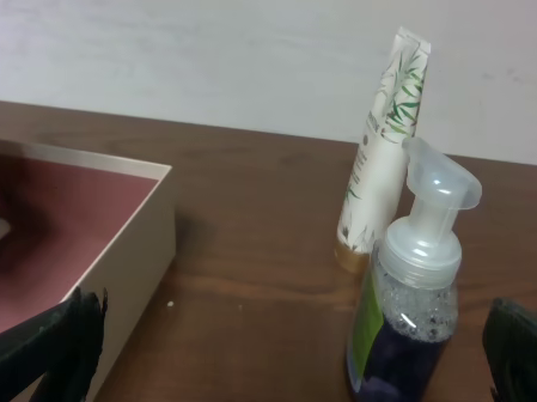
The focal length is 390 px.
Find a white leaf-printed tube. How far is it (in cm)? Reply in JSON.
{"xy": [373, 192], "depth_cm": 31.4}
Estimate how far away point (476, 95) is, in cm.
56.6
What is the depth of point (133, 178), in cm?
31.4
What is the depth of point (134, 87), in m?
0.58
